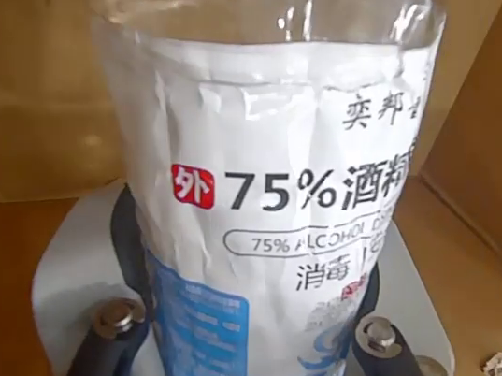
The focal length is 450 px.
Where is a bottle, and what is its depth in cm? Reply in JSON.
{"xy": [271, 103], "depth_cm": 6.4}
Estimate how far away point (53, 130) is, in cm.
21.1
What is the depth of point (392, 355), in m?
0.088
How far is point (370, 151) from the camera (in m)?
0.071
